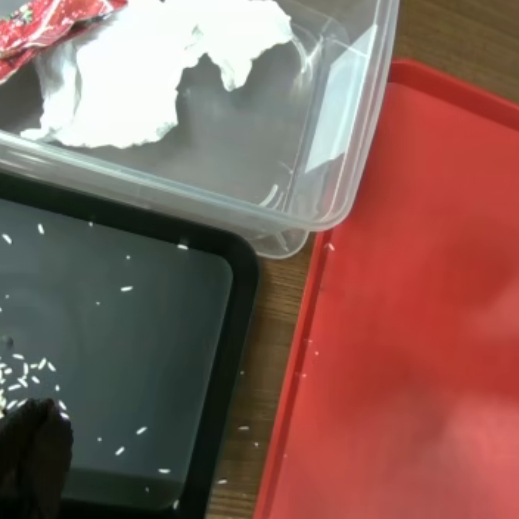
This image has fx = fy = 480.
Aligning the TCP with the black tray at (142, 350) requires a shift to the left.
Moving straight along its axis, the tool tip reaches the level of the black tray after 6.9 inches.
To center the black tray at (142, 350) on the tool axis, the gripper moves 3.9 inches to the left and 4.5 inches down.
